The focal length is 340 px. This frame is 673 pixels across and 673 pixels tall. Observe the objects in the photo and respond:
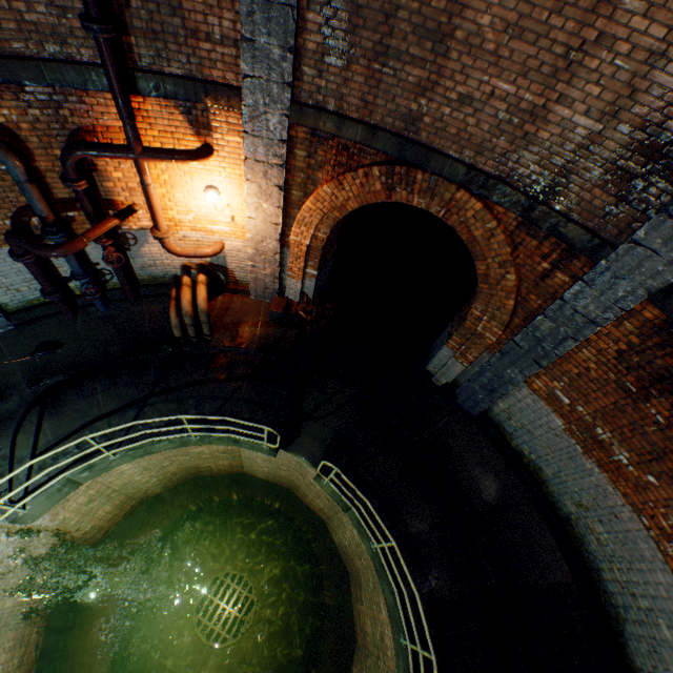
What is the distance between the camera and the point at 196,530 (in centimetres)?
1486

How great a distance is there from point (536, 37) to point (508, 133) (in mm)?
923

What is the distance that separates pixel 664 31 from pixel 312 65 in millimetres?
3713

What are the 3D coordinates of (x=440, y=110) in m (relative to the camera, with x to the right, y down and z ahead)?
(1.38, -3.00, 4.48)

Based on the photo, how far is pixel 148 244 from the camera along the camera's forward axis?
686cm

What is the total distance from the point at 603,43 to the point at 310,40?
325 cm

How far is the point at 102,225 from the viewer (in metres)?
5.66

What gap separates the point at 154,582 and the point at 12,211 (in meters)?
14.7

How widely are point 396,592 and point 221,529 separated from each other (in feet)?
39.7

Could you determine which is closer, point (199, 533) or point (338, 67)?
point (338, 67)

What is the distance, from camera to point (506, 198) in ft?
15.5

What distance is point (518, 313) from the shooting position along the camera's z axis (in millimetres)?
5750

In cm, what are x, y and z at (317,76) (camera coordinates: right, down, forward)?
(-26, -354, 458)

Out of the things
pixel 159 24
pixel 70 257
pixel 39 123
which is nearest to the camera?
pixel 159 24

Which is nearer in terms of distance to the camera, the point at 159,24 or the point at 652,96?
the point at 652,96

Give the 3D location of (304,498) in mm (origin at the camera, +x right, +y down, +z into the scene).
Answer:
(-1027, 5202, 10773)

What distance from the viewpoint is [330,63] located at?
14.6ft

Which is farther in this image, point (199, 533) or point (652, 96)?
point (199, 533)

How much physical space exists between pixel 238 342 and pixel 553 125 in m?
6.87

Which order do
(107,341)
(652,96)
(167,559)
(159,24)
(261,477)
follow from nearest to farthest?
(652,96) < (159,24) < (107,341) < (261,477) < (167,559)

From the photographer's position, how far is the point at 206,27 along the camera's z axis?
4.24 meters

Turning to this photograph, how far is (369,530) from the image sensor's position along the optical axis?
622 cm

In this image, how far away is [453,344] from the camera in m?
7.21
